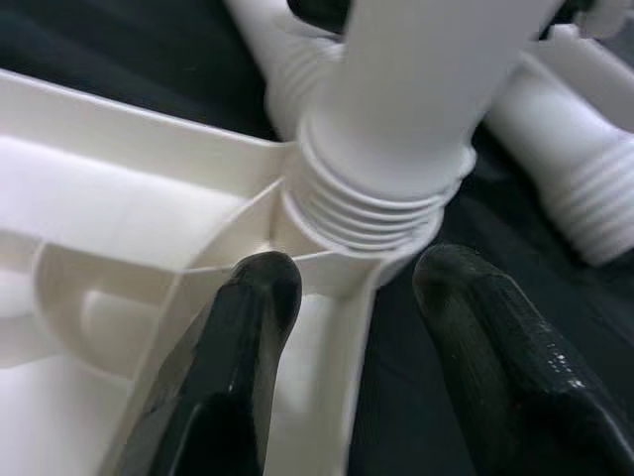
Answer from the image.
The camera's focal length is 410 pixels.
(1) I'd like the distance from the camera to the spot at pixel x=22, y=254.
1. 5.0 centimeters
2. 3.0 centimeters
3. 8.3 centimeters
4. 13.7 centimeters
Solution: 4
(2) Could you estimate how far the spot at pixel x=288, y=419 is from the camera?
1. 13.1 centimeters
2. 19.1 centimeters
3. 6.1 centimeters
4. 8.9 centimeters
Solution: 1
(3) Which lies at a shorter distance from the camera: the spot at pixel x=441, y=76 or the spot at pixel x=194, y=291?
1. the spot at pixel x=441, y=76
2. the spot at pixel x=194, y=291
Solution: 1
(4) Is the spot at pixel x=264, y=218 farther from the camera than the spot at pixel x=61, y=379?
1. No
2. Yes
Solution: 2
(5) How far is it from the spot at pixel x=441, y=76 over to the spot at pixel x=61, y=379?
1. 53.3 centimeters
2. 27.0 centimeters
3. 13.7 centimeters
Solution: 3
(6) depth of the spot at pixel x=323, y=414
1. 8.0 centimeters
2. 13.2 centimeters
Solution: 2
